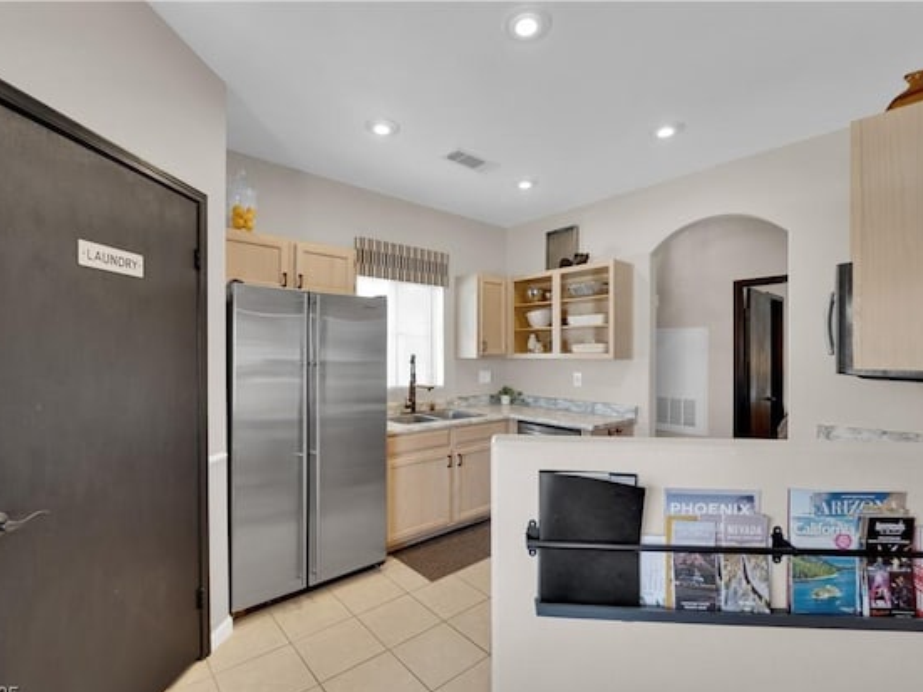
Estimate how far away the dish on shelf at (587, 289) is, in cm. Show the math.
Edges: (566, 291), (608, 286)
Actual span ≈ 37.1 cm
Apparent span = √((608 − 566)² + (291 − 286)²) = 42 px
Focal length ≈ 410 px
Distance = focal length × actual span ÷ apparent span = 410 × 37.1 ÷ 42 = 362.2 cm
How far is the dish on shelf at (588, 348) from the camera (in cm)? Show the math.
Edges: (570, 348), (607, 348)
Actual span ≈ 31.4 cm
Apparent span = 607 − 570 = 37 px
Distance = focal length × actual span ÷ apparent span = 410 × 31.4 ÷ 37 = 347.9 cm
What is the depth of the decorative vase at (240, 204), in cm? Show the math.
Edges: (242, 169), (242, 231)
Actual span ≈ 36.6 cm
Apparent span = 231 − 169 = 62 px
Distance = focal length × actual span ÷ apparent span = 410 × 36.6 ÷ 62 = 242.0 cm
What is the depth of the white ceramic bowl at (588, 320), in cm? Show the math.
Edges: (566, 320), (606, 319)
Actual span ≈ 34.5 cm
Apparent span = √((606 − 566)² + (320 − 319)²) = 40 px
Distance = focal length × actual span ÷ apparent span = 410 × 34.5 ÷ 40 = 353.6 cm
